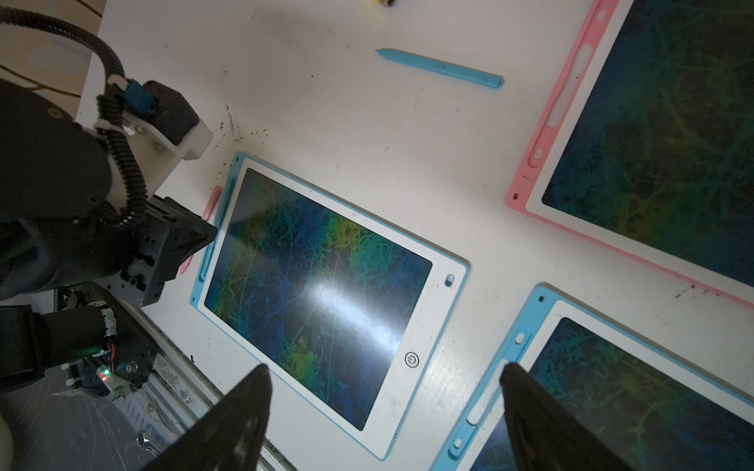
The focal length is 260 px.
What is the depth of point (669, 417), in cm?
17.8
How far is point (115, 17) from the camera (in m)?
0.398
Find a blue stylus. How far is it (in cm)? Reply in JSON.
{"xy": [475, 75], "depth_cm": 22.5}
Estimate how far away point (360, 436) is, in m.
0.254
